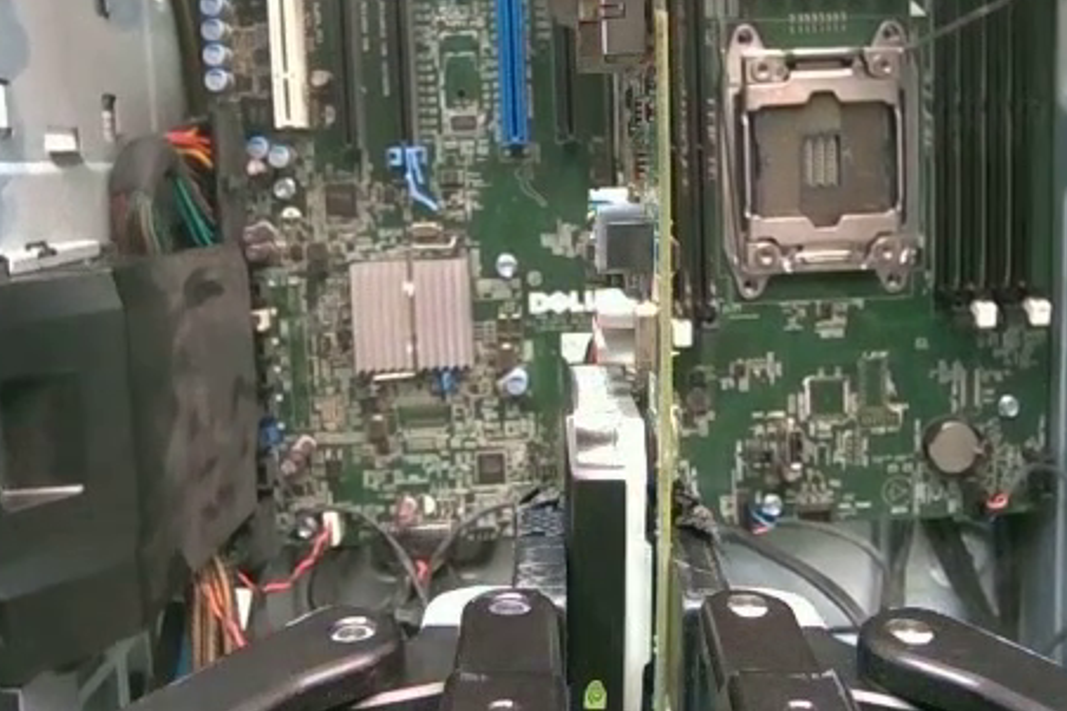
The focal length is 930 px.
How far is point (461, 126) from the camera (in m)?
0.349
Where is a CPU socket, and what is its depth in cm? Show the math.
Position in the image: (822, 121)
Endpoints: (818, 49), (823, 273)
Apparent size = √((823 − 818)² + (273 − 49)²) = 224 px
Real size ≈ 8.4 cm
Depth = focal length × real size ÷ apparent size = 930 × 8.4 ÷ 224 = 34.9 cm
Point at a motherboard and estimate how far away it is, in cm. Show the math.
Position in the image: (452, 209)
Endpoints: (224, 182), (1047, 106)
Apparent size = √((1047 − 224)² + (182 − 106)²) = 827 px
Real size ≈ 31.0 cm
Depth = focal length × real size ÷ apparent size = 930 × 31.0 ÷ 827 = 34.9 cm
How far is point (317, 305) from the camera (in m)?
0.354
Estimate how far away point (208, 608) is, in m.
0.294
